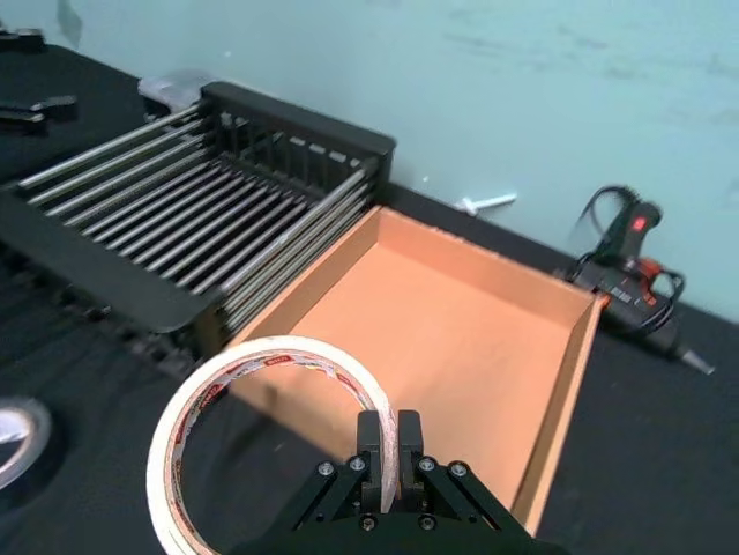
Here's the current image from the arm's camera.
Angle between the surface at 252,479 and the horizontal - 0 degrees
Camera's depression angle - 43 degrees
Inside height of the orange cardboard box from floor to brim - 3.7 cm
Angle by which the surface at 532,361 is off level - 1 degree
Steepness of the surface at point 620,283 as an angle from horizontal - 30 degrees
